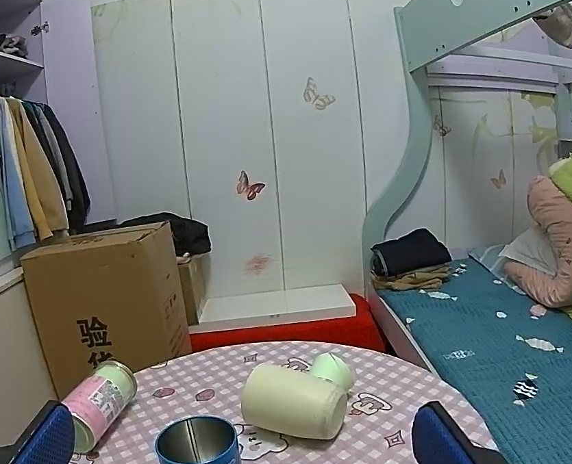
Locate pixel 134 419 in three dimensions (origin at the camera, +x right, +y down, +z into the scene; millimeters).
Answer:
(-202, 250, 503)

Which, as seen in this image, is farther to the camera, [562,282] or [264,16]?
[264,16]

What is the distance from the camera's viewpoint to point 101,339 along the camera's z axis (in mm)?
1203

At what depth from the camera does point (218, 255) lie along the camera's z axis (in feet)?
6.30

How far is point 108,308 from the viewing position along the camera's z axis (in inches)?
46.56

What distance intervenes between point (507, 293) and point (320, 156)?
39.16 inches

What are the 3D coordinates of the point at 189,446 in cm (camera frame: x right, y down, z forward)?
(-7.9, 17.8, 31.4)

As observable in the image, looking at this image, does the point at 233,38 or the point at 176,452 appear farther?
the point at 233,38

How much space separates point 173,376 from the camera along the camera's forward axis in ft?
2.03

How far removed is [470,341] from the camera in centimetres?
120.8

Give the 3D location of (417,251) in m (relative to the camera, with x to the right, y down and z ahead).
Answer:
(0.551, 0.071, 1.714)

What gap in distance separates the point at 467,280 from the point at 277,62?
1.26 m

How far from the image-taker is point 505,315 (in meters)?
1.35

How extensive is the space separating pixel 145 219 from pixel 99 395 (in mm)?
1421

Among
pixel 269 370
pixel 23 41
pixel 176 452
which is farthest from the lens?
pixel 23 41

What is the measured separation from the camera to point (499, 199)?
1.95 m

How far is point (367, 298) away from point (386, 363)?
134.1 cm

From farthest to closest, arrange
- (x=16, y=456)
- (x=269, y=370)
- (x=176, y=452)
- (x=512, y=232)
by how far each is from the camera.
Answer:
(x=512, y=232) → (x=269, y=370) → (x=176, y=452) → (x=16, y=456)

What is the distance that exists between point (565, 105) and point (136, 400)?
92.46 inches

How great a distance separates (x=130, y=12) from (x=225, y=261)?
127.1 centimetres

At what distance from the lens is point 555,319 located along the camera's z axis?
4.164ft

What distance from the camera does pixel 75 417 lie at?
411 mm
